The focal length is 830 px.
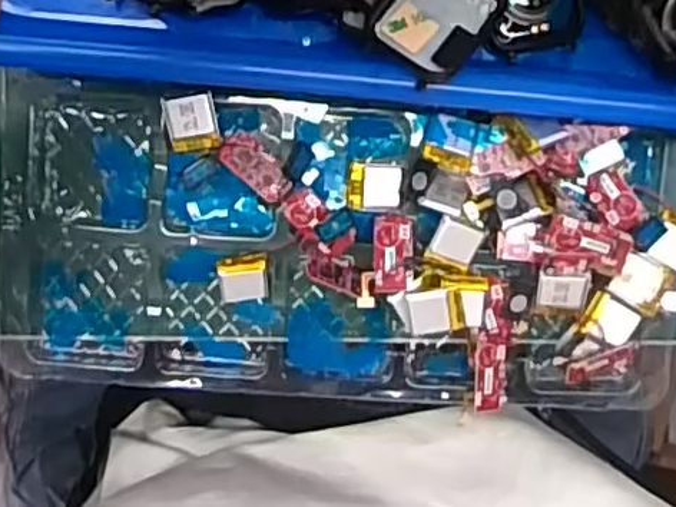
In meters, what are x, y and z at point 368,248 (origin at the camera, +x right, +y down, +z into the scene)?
(0.012, -0.002, 0.322)

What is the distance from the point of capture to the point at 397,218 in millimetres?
318

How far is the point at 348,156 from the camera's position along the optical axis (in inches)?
12.71

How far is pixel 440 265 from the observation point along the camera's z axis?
320mm

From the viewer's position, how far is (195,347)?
33.6cm

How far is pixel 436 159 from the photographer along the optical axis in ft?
1.006

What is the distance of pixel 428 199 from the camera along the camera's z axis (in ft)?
1.050

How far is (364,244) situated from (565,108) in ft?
0.295

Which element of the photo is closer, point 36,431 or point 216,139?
point 216,139

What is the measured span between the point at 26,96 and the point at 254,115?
87mm

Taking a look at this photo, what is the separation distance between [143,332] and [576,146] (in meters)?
0.184

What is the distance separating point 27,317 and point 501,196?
188 millimetres

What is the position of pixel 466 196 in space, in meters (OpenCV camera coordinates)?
(0.049, -0.022, 0.319)

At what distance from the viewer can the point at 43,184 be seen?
0.325m

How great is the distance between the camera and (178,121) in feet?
1.014

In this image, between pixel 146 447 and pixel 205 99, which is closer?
pixel 205 99

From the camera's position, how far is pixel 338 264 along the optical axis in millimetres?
321

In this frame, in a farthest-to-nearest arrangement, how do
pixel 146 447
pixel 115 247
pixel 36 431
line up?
pixel 36 431 → pixel 146 447 → pixel 115 247

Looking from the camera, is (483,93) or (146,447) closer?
(483,93)

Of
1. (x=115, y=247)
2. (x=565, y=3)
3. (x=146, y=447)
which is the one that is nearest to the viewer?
(x=565, y=3)

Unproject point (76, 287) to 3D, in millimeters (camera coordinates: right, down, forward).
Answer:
(-105, 14, 334)

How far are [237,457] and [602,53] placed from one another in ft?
0.781

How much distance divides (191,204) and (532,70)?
0.139m
